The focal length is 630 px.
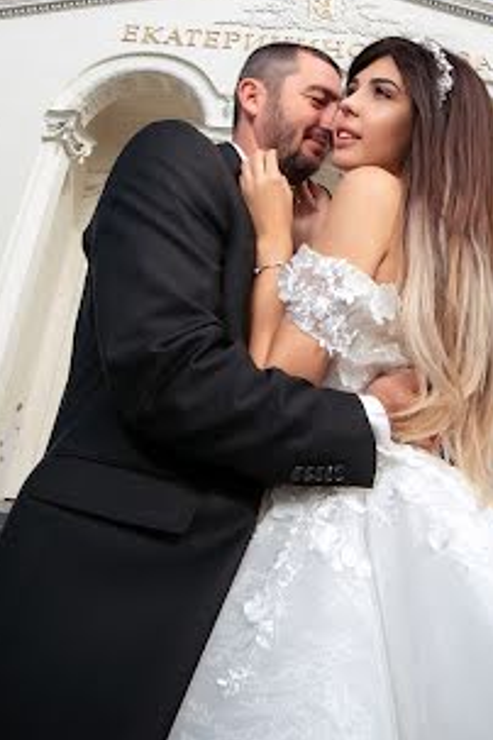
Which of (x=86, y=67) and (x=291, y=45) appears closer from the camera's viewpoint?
(x=291, y=45)

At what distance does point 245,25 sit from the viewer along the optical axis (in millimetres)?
11171

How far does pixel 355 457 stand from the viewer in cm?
117

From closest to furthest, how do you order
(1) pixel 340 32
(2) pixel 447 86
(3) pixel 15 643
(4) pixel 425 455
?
(3) pixel 15 643 → (4) pixel 425 455 → (2) pixel 447 86 → (1) pixel 340 32

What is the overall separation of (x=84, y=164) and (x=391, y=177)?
11.3 m

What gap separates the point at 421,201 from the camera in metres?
1.46

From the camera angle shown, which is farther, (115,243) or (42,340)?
(42,340)

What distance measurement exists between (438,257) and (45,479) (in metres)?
0.91

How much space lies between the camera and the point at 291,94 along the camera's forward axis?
5.38 feet

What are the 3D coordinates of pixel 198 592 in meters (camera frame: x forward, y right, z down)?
(1.15, -0.07, 0.34)

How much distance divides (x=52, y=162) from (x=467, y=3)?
8596 mm

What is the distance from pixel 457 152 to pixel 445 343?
516 mm

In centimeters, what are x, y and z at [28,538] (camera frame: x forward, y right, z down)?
(116, -35, 25)

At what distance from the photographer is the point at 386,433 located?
1.25 meters

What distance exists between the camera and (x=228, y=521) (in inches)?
47.0

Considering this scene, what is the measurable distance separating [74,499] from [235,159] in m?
0.79

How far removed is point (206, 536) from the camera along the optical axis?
117cm

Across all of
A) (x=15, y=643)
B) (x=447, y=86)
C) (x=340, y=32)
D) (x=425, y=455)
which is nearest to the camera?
(x=15, y=643)

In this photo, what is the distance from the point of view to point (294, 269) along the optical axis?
1302 millimetres

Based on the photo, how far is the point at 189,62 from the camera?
10.9 meters

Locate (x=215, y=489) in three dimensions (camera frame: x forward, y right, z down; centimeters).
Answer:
(121, -5, 20)

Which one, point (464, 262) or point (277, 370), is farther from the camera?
point (464, 262)

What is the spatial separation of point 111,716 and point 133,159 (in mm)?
928
